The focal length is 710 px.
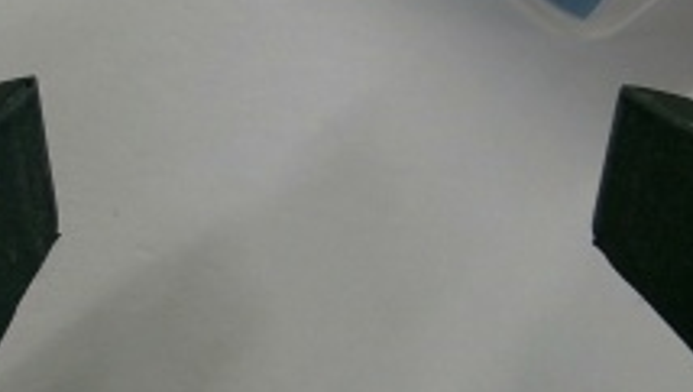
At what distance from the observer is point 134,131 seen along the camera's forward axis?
154mm

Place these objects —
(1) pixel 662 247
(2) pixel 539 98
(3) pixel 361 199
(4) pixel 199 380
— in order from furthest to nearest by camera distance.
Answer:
1. (2) pixel 539 98
2. (3) pixel 361 199
3. (4) pixel 199 380
4. (1) pixel 662 247

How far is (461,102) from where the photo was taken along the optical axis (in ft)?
0.610

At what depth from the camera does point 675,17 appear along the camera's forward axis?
0.226m

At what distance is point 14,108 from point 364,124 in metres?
0.103

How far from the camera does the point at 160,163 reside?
153mm

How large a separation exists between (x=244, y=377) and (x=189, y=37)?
83 millimetres

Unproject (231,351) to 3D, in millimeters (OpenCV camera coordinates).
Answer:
(-23, 30, 140)

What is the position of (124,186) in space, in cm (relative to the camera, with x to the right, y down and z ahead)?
(-4.8, -0.2, 14.8)

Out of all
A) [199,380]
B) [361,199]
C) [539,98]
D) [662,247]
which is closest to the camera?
[662,247]

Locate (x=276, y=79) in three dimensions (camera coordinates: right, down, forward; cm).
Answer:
(-1.8, -2.9, 17.2)

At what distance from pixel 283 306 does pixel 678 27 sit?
0.159m

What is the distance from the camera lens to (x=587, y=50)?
209 millimetres

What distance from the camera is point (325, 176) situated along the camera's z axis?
16.4cm

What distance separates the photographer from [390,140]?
6.84 inches

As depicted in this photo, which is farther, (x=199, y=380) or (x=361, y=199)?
(x=361, y=199)

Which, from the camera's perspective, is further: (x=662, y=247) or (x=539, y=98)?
(x=539, y=98)

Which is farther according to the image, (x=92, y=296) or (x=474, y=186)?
(x=474, y=186)

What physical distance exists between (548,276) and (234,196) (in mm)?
75

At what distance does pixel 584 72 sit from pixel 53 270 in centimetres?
15.1

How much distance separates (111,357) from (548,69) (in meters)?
0.138

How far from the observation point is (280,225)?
6.10 inches

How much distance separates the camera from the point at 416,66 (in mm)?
187
